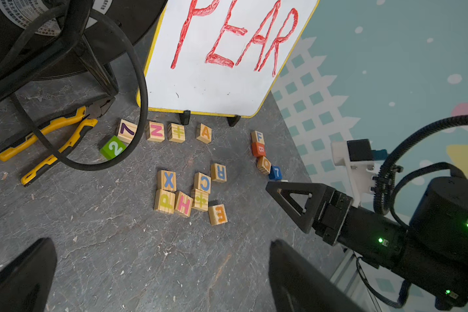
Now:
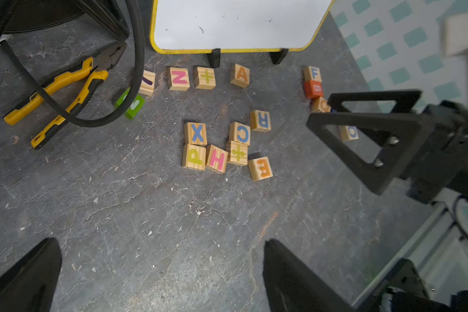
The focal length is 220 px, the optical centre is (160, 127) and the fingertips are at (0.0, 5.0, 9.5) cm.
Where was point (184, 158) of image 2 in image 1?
[156, 202]
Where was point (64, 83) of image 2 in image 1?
[58, 126]
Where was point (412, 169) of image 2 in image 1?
[323, 216]
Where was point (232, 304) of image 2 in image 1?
out of view
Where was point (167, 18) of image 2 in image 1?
[153, 84]
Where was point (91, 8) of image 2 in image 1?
[94, 69]
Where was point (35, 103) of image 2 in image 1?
[30, 142]
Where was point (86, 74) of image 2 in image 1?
[78, 120]
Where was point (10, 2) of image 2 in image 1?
[42, 66]
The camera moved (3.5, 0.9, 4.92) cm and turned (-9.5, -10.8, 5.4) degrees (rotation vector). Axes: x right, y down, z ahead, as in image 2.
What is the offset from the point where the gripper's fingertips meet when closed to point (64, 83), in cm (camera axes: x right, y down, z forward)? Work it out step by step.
Same point in image 1: (58, 126)
Lens distortion: small
Corrected for the turn = (58, 126) rotated by (9.5, 10.8, -5.4) degrees = (103, 98)
Parallax in x = 103 − 64 = 39 px
Pixels from centre = 103 − 160 = -57 px
Depth = (focal length × move right − pixels from centre × move ahead) ÷ parallax = (220 × 3.5 − (-57) × 4.92) ÷ 39 = (770 − (-280.44)) ÷ 39 = 1050.44 ÷ 39 = 26.9 cm
Right of the camera ≈ -11.8 cm
Down from the camera ≈ -5.1 cm
From the fingertips = (right, down, depth) − fingertips = (-11.8, -5.1, 26.9) − (0.0, 5.0, 9.5) = (-11.8, -10.1, 17.4) cm
Is that point where the fingertips would close? no
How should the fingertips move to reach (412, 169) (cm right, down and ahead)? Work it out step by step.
Same point in image 1: (323, 216)
Lens distortion: small, but non-square pixels can throw off triangulation
Depth by eye ≈ 18.0 cm
Right of the camera ≈ 20.7 cm
Down from the camera ≈ 3.2 cm
From the fingertips = (right, down, depth) − fingertips = (20.7, 3.2, 18.0) − (0.0, 5.0, 9.5) = (20.7, -1.8, 8.5) cm
Is that point where the fingertips would close? no
